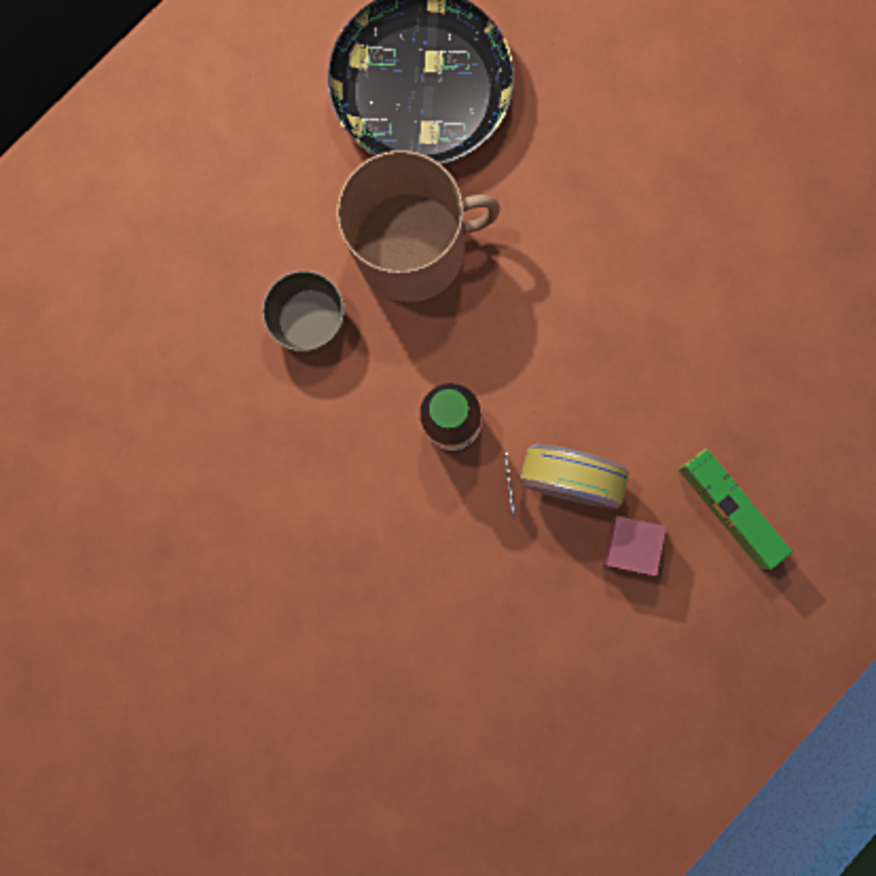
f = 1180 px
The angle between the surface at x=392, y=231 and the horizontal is 0 degrees.
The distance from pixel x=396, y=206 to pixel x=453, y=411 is 22.1 cm.
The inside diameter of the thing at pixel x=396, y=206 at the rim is 9.5 cm.
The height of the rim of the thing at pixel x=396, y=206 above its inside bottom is 10.5 cm.
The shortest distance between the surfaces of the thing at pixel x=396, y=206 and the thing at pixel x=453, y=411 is 8.6 cm.
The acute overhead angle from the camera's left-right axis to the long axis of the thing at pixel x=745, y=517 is 52 degrees.
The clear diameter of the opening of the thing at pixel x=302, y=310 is 6.5 cm.
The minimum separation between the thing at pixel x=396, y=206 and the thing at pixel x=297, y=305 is 2.4 cm.
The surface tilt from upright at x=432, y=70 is 90 degrees.
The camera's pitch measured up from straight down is 6 degrees.
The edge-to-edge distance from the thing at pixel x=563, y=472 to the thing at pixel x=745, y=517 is 4.7 cm.
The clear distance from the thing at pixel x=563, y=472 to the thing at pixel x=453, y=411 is 4.3 cm.
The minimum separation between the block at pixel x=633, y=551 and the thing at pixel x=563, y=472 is 0.6 cm.
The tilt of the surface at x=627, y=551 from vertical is 90 degrees.
